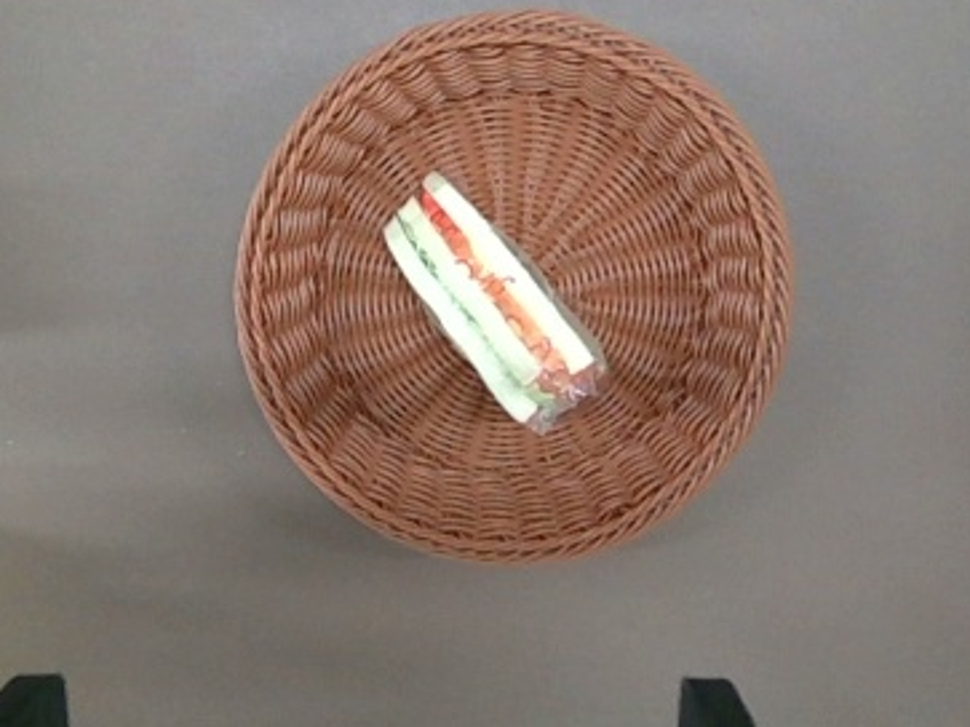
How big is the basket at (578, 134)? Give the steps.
True size ≈ 29.4 cm
Edges: (318, 484), (711, 91)
Apparent size = √((711 − 318)² + (484 − 91)²) = 556 px
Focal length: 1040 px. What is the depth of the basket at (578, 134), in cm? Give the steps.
Distance = focal length × true size ÷ apparent size = 1040 × 29.4 ÷ 556 = 55.0 cm
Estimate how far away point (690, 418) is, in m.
0.58
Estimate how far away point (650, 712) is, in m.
0.65
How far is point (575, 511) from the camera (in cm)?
58.9
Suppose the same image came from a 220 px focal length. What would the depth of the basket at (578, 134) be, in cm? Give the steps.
Distance = focal length × true size ÷ apparent size = 220 × 29.4 ÷ 556 = 11.6 cm
